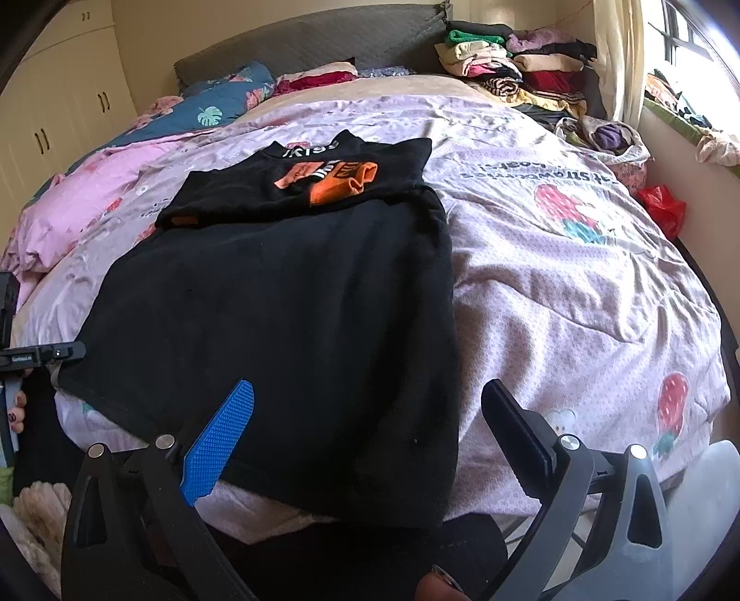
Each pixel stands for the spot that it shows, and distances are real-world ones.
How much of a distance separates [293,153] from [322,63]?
5.788 feet

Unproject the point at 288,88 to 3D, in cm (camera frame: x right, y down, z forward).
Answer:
(-49.0, -133.3, 133.9)

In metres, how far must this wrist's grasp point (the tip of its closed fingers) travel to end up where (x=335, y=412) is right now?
0.044

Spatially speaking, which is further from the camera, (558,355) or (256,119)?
(256,119)

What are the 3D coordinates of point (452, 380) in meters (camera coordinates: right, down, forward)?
(0.047, 0.043, 0.149)

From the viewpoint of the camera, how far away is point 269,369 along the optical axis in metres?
0.176

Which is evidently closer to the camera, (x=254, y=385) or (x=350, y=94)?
(x=254, y=385)

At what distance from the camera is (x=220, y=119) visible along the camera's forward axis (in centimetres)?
88.3

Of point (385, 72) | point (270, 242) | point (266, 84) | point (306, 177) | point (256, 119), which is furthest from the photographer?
point (385, 72)

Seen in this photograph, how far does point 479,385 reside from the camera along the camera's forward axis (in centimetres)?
14.5

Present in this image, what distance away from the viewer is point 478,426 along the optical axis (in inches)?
5.42

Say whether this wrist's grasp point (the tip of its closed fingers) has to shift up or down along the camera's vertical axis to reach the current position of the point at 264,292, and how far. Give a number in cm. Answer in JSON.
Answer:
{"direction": "up", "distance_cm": 4.5}

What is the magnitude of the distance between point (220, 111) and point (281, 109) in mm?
553

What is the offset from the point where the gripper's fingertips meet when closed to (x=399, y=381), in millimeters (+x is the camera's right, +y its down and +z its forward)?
(17, 8, 27)

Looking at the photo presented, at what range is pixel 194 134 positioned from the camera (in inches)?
32.22

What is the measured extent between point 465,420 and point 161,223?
428mm

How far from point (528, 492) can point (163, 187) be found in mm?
698

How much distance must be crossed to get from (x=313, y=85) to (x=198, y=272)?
1.677 m

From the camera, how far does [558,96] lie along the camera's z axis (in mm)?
1011

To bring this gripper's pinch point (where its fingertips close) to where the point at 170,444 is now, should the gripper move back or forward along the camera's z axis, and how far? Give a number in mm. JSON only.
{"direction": "back", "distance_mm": 67}

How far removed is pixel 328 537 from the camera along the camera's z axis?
0.376ft

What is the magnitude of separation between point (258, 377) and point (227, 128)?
29.55 inches

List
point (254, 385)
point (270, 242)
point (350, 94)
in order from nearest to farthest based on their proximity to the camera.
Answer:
point (254, 385), point (270, 242), point (350, 94)

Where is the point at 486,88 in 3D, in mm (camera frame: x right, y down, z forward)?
(642, -1156, 1104)

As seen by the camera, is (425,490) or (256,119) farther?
(256,119)

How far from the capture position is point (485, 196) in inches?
10.47

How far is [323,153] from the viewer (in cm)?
38.9
